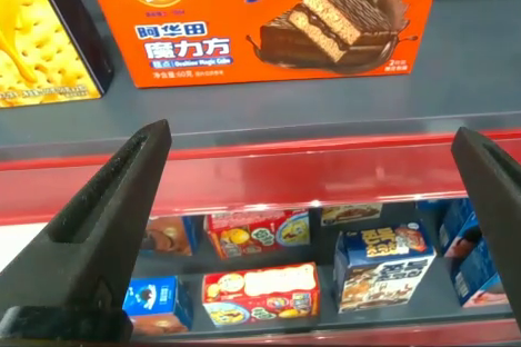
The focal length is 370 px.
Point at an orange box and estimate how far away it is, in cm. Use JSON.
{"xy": [272, 15], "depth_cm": 19.9}
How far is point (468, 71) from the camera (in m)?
0.238
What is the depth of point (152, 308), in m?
0.458
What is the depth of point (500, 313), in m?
0.508
